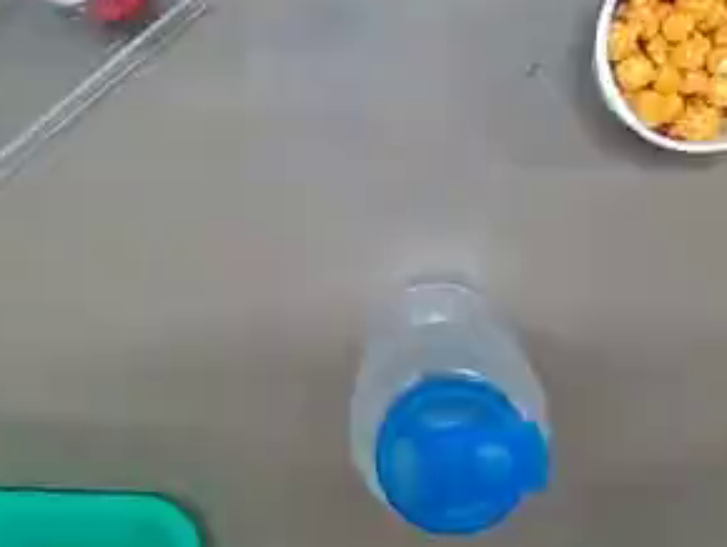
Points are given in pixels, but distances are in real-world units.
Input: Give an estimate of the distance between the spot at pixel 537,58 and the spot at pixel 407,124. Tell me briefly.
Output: Looks like 9.0 cm.
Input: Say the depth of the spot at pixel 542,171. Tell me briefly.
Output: The depth is 60.3 cm.
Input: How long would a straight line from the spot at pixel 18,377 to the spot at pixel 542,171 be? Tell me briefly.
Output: 35.9 cm
